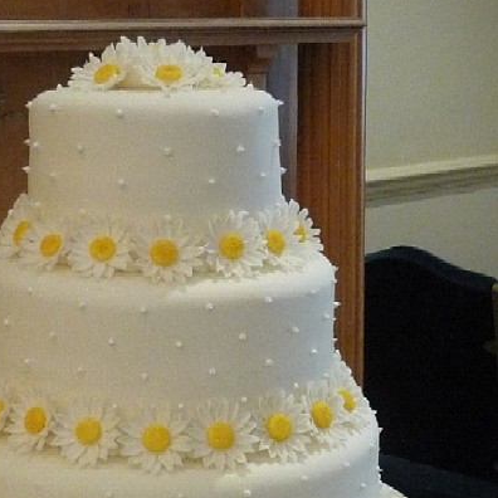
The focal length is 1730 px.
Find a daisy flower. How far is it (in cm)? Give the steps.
Pixel: (171, 64)
Opposite edges: (138, 59), (211, 72)
Span in pixels = sqrt((211 - 138)^2 + (72 - 59)^2) = 74 px
Actual span ≈ 5.0 cm
Depth = focal length * actual span / span in pixels = 1730 * 5.0 / 74 = 116.9 cm
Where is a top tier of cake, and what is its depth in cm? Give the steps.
Pixel: (154, 152)
Opposite edges: (30, 155), (277, 152)
Span in pixels = sqrt((277 - 30)^2 + (155 - 152)^2) = 247 px
Actual span ≈ 16.4 cm
Depth = focal length * actual span / span in pixels = 1730 * 16.4 / 247 = 114.9 cm
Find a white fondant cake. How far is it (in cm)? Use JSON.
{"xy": [154, 416], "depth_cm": 111.9}
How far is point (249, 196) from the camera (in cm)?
117.0
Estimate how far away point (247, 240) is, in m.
1.153
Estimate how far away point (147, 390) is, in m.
1.126
